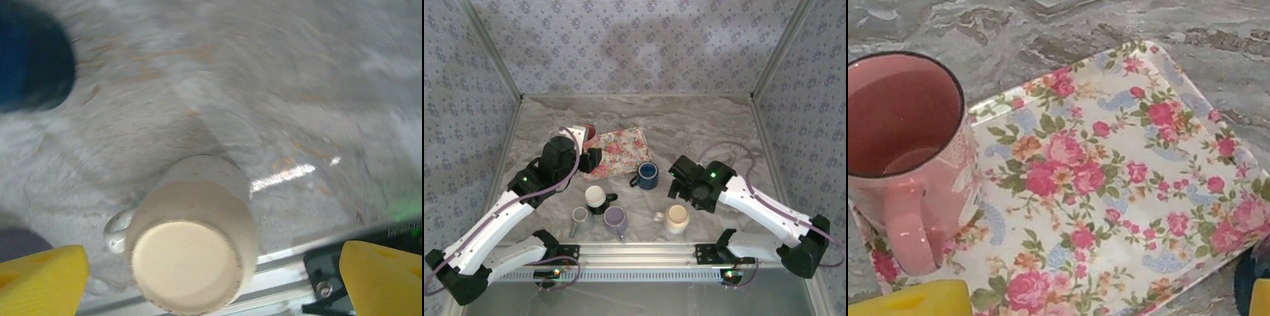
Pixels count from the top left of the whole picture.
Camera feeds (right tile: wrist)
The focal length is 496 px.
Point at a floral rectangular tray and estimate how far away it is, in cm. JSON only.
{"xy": [1111, 184], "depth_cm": 39.9}
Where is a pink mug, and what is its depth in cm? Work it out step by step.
Position in the image: (898, 146)
Edge pixels: (849, 64), (960, 224)
Size in the image = √((960 - 849)² + (224 - 64)²) = 195 px
True size ≈ 12.7 cm
Depth = focal length × true size / size in the image = 496 × 12.7 / 195 = 32.3 cm
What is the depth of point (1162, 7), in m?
0.522
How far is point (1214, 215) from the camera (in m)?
0.395
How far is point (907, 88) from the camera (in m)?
0.316
